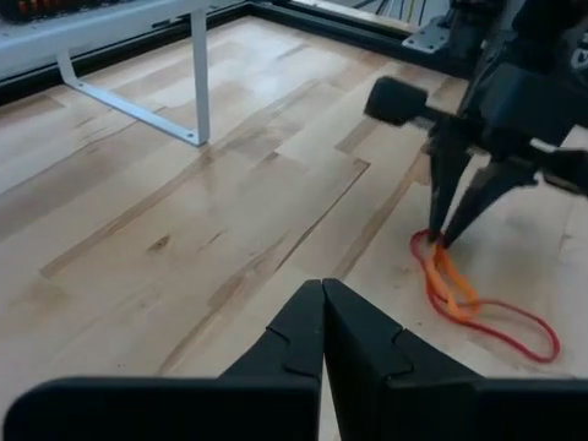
<question>Estimate the distance from the camera to point (566,234). No need to be exact. Answer in a sentence.</question>
<answer>In this image, the depth of point (566,234) is roughly 34 cm.</answer>
<question>depth check: point (566,55) vs point (56,80), which is farther
Answer in a sentence.</question>
<answer>Comparing how far point (566,55) and point (56,80) are from the camera, the farther is point (56,80).</answer>
<question>Quick one: point (520,325) or point (248,43), which is farther out from the camera? Tell me briefly.</question>
<answer>For point (248,43) versus point (520,325), the deeper object is point (248,43).</answer>
<question>Point (491,346) — depth? No need to be exact. Tell me briefly.</question>
<answer>Point (491,346) appears at a camera distance of 26 cm.</answer>
<question>Range to point (412,311)? No need to be exact. Answer in a sentence.</question>
<answer>From where the picture was taken, point (412,311) is about 27 cm away.</answer>
<question>Measure point (566,234) to point (56,80), straight line. No need to be exact. Tell me briefly.</question>
<answer>Point (566,234) and point (56,80) sit about 56 cm from each other.</answer>
